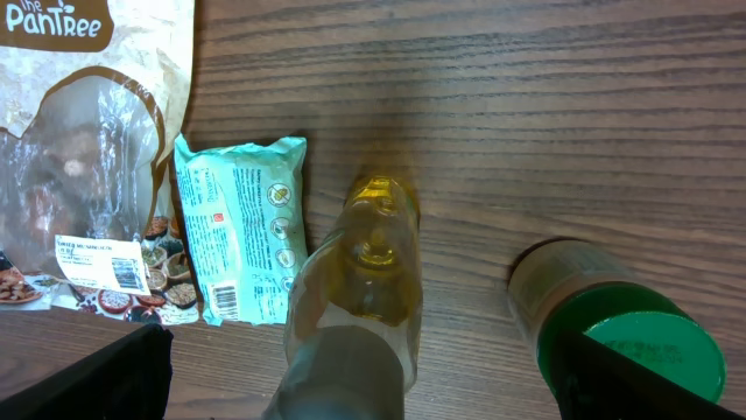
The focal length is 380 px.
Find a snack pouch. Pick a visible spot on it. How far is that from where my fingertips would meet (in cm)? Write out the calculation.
Where the fingertips would meet: pixel (368, 347), depth ~ 9.5 cm
Snack pouch: pixel (241, 180), depth ~ 20.6 cm
Ahead = object depth - fingertip depth = 20.6 - 9.5 = 11.1 cm
Right of the fingertips ~ -7.0 cm
Down from the fingertips ~ -5.0 cm
Straight-line distance = sqrt(ahead**2 + right**2 + down**2) = sqrt(11.1**2 + (-7.0)**2 + (-5.0)**2) = 14.0 cm
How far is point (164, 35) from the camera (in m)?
0.201
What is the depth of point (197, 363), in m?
0.277
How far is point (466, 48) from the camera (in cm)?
20.4
